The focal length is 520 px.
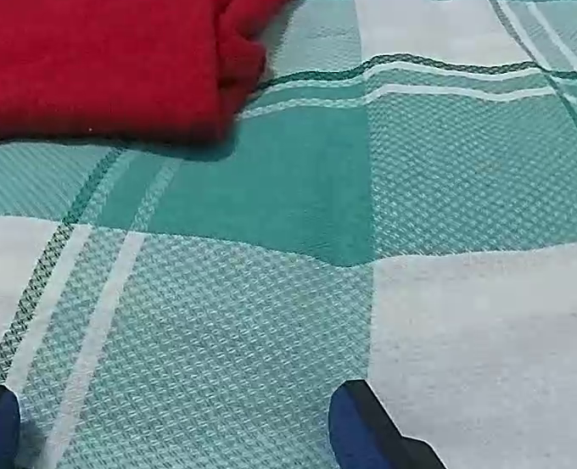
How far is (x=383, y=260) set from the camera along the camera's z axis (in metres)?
0.13

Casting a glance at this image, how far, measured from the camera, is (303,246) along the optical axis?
0.14 meters

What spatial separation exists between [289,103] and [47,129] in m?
0.09

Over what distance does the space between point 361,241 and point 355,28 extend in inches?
4.97

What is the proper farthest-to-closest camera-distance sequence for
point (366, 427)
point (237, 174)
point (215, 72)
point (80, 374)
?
1. point (215, 72)
2. point (237, 174)
3. point (80, 374)
4. point (366, 427)

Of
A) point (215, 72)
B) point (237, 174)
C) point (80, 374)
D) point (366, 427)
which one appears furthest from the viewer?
point (215, 72)

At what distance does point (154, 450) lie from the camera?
0.10m

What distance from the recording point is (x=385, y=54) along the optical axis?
0.659 feet

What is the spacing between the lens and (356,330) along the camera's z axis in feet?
0.38

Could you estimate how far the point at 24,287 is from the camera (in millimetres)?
130

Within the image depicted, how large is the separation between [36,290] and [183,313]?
0.141ft

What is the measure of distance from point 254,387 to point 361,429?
0.03 m

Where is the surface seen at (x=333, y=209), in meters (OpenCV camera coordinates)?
(0.012, -0.007, 0.144)

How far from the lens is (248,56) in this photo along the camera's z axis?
0.20 meters

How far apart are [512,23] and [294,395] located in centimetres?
19.7

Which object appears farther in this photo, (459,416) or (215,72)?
(215,72)

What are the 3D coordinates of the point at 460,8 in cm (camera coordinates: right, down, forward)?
(8.7, -10.6, 22.6)

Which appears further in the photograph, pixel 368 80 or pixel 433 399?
pixel 368 80

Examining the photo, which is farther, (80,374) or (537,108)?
(537,108)

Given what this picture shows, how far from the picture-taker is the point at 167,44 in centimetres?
19.9

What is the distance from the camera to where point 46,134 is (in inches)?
7.17

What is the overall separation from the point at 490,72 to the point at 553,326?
11.2 cm

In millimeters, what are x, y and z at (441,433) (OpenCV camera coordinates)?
(32, 39, 97)
